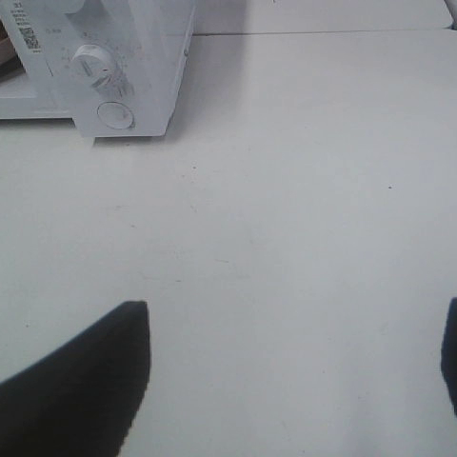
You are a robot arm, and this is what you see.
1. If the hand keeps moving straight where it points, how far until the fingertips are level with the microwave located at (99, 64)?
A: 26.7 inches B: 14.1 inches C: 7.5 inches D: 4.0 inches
B: 14.1 inches
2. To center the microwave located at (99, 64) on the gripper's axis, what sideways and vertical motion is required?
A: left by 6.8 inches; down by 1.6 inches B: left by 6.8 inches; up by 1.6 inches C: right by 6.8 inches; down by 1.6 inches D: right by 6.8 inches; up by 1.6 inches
B: left by 6.8 inches; up by 1.6 inches
